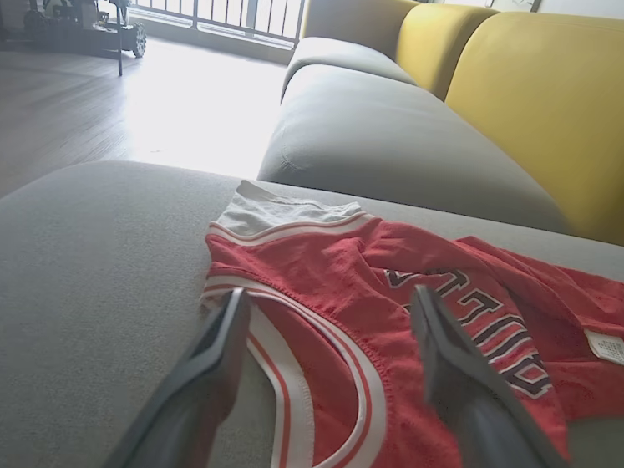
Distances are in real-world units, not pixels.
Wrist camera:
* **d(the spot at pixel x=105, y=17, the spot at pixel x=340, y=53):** 1.79 m
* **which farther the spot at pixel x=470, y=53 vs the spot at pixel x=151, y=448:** the spot at pixel x=470, y=53
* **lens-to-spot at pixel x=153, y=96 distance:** 2.09 m
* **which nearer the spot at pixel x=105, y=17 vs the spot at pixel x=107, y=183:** the spot at pixel x=107, y=183
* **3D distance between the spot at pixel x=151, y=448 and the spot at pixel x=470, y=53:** 1.70 m
